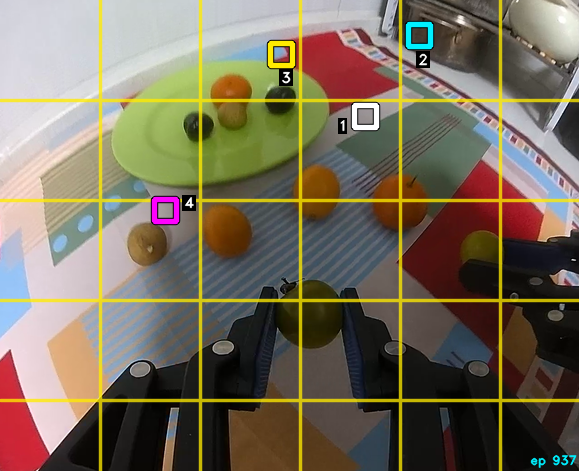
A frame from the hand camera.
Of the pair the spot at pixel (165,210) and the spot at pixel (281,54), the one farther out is the spot at pixel (281,54).
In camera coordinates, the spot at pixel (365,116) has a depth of 27.5 cm.
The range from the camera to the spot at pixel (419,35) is 38.9 cm.
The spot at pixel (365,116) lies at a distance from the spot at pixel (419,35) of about 32.0 cm.
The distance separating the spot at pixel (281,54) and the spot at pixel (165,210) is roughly 29.1 cm.
